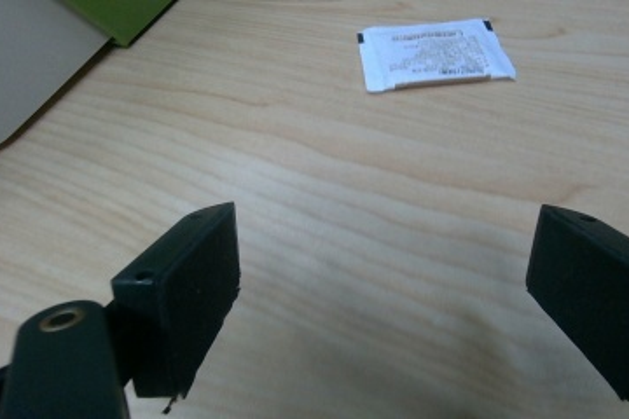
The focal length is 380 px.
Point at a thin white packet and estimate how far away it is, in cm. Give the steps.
Location: (444, 53)
Edge pixels: (362, 61), (500, 46)
Span in pixels = √((500 - 362)² + (61 - 46)²) = 139 px
Physical span ≈ 6.7 cm
Depth = focal length · physical span / span in pixels = 380 · 6.7 / 139 = 18.3 cm
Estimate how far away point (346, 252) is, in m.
0.131
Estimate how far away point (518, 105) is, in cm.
16.3
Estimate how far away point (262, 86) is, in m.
0.180
